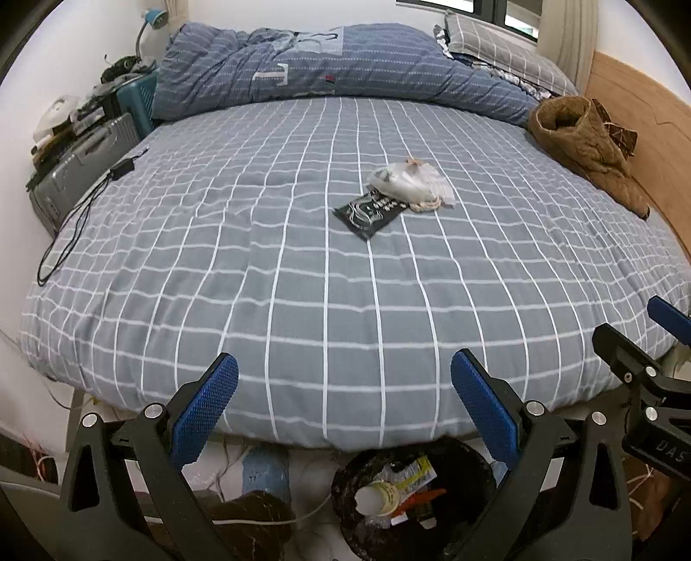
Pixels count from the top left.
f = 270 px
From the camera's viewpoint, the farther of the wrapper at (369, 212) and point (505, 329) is the wrapper at (369, 212).
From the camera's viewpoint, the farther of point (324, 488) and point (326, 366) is point (324, 488).
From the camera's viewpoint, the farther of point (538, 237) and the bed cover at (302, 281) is point (538, 237).
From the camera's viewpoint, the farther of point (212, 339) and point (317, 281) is point (317, 281).
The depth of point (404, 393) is 205 mm.
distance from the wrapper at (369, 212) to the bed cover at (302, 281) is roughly 133 mm
